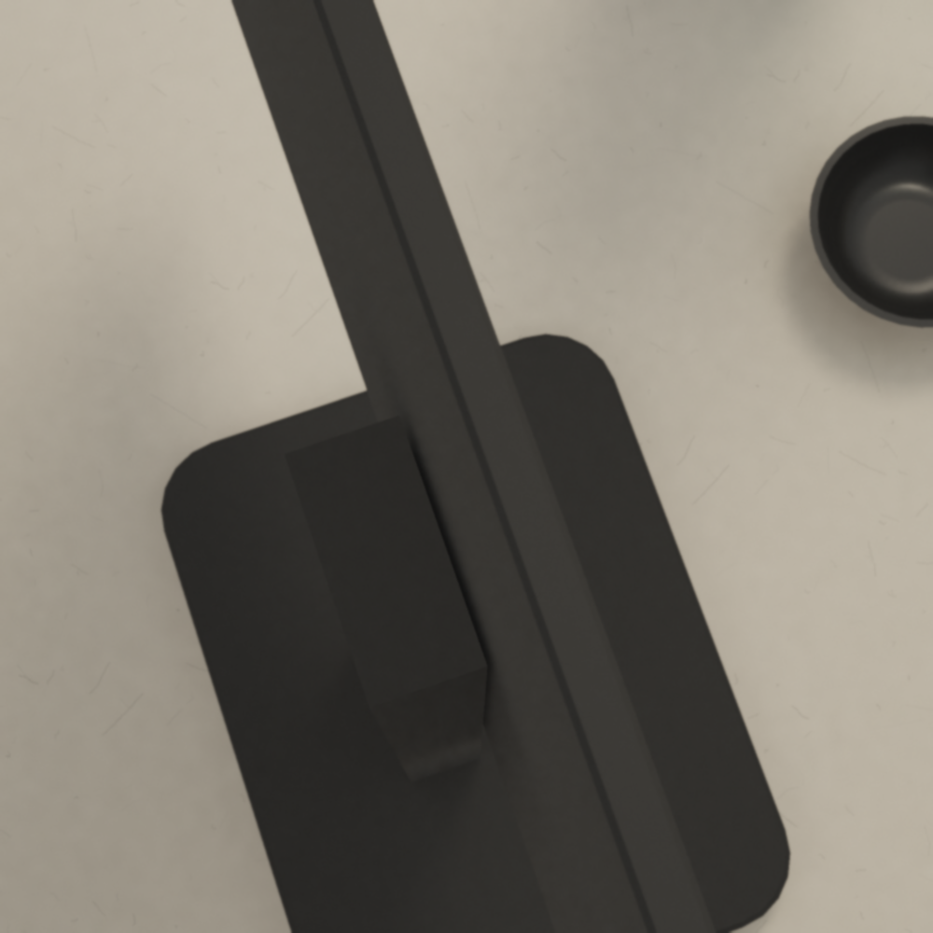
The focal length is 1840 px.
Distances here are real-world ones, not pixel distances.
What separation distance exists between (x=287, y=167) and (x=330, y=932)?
279 mm

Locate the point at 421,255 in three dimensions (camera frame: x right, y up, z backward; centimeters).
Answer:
(-0.6, 2.8, -24.7)

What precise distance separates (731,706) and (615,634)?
0.047m

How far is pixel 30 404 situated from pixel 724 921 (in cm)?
30.6

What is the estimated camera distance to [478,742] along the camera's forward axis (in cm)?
55.8

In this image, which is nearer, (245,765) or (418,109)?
(245,765)

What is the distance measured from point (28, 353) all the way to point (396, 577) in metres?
0.342

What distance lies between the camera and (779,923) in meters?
0.630

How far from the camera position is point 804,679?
64.8 cm

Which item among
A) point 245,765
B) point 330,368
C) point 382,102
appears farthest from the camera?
point 330,368

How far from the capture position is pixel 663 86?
0.699 metres

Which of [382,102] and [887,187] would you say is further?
[887,187]

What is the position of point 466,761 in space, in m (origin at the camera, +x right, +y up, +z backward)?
(0.000, -0.100, -0.625)

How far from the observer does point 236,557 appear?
2.127ft

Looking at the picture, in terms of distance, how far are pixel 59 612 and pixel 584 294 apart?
0.222m

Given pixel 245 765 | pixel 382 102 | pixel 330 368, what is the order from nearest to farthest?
pixel 382 102 → pixel 245 765 → pixel 330 368

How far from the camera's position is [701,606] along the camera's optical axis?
2.146 feet

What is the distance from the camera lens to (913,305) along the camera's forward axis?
2.202ft

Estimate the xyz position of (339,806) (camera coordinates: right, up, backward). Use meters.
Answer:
(-0.043, -0.116, -0.629)

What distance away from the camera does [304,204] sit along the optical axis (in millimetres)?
558

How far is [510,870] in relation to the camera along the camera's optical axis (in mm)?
624

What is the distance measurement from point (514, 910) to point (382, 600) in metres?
0.279

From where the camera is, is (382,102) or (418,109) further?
(418,109)
